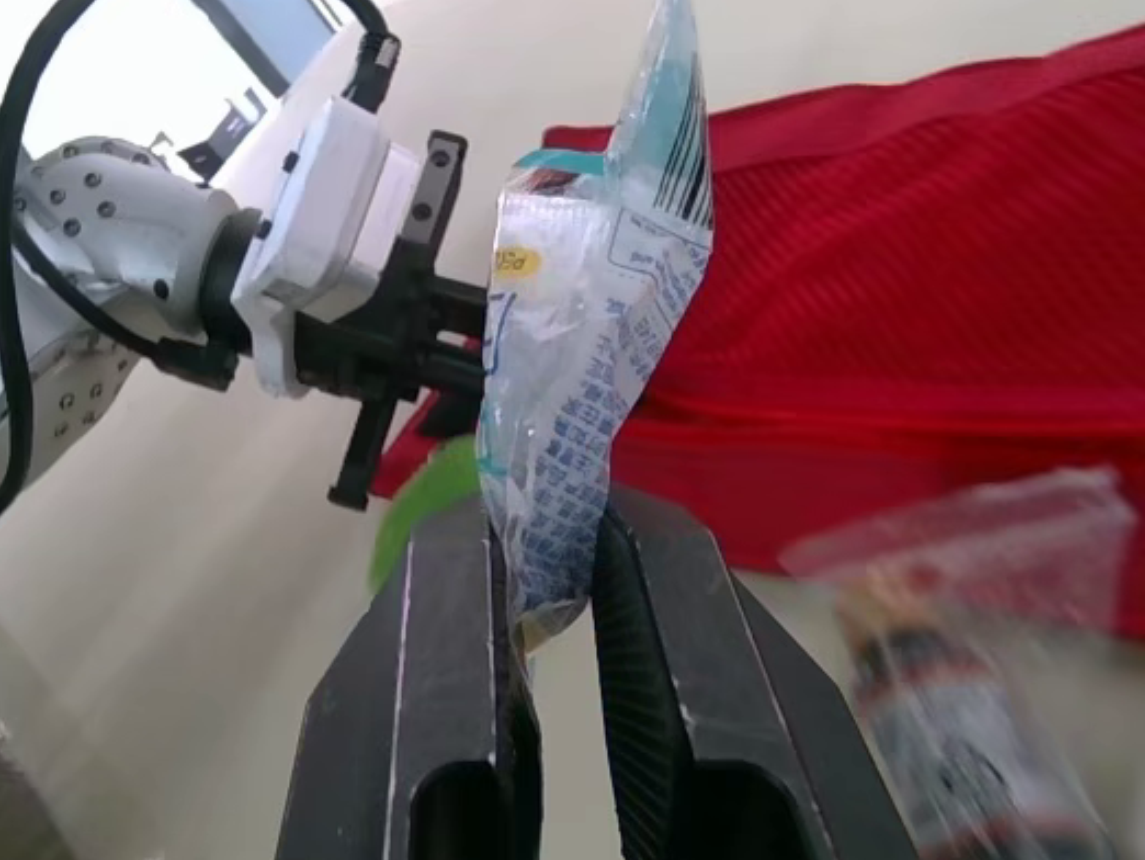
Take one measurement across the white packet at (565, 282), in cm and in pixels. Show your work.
True size ≈ 1.8 cm
Opposite edges: (496, 257), (675, 321)
Size in pixels = √((675 − 496)² + (321 − 257)²) = 190 px
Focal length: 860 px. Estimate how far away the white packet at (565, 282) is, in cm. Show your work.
Depth = focal length × true size ÷ size in pixels = 860 × 1.8 ÷ 190 = 8.1 cm
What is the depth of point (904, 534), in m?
0.187
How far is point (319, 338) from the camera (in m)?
0.254
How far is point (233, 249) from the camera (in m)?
0.272
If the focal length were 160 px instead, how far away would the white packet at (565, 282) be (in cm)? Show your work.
Depth = focal length × true size ÷ size in pixels = 160 × 1.8 ÷ 190 = 1.5 cm
